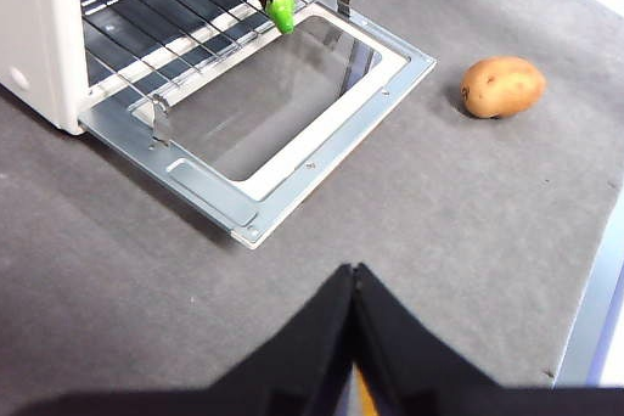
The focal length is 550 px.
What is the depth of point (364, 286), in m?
0.12
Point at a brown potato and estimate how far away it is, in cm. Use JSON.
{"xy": [504, 85], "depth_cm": 55.7}
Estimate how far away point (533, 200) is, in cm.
53.7
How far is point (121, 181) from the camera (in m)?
0.42
